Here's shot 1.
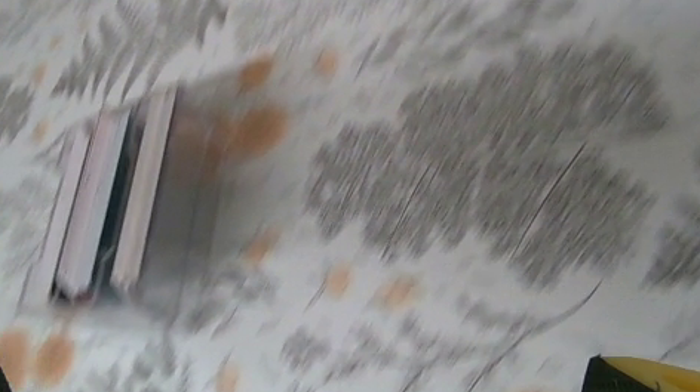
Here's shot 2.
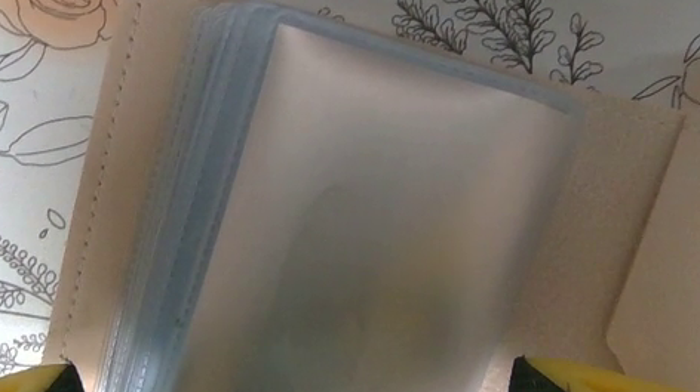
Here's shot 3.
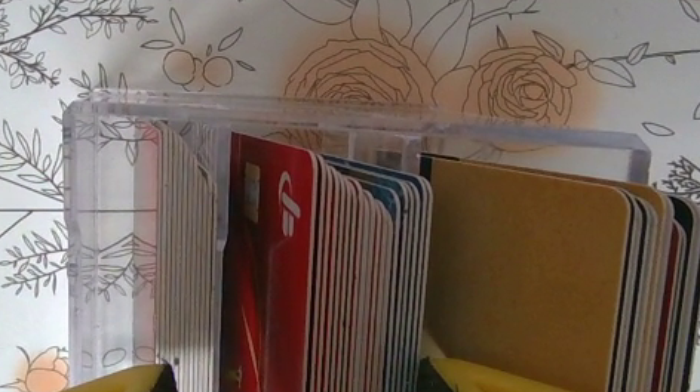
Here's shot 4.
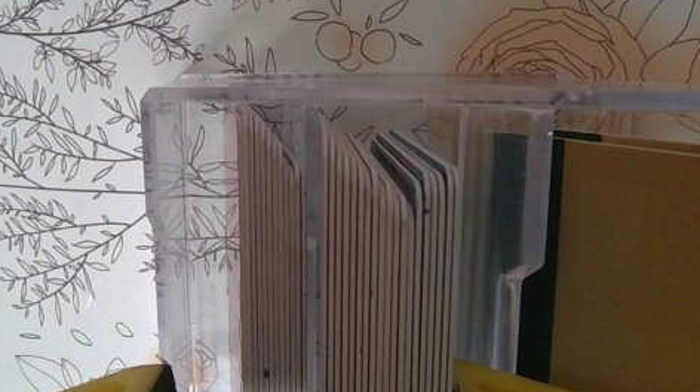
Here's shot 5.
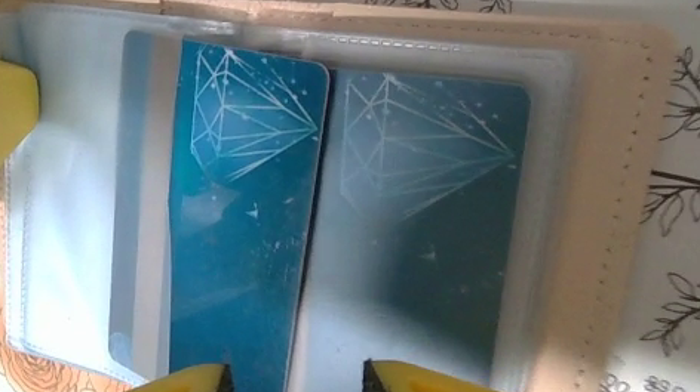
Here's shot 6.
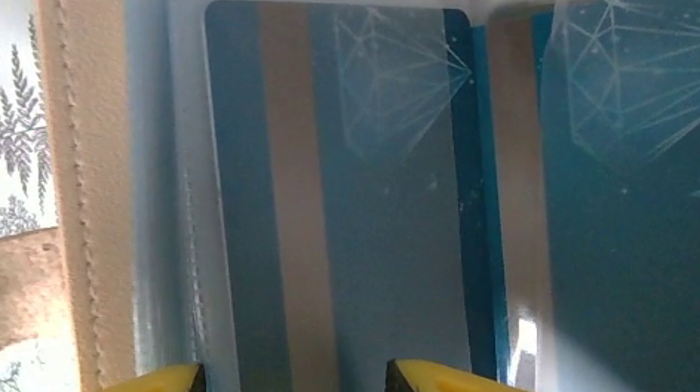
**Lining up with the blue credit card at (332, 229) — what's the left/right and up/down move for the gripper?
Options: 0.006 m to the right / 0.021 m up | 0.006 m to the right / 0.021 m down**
0.006 m to the right / 0.021 m up

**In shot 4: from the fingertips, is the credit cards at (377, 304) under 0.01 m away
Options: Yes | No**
No

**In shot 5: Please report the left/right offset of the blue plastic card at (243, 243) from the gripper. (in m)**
0.011 m to the left

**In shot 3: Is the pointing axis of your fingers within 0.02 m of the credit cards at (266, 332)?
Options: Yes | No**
Yes

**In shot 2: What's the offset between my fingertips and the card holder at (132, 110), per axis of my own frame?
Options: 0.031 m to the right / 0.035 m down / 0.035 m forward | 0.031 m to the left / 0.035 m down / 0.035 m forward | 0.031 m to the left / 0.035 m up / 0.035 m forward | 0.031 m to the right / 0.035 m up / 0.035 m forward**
0.031 m to the left / 0.035 m up / 0.035 m forward

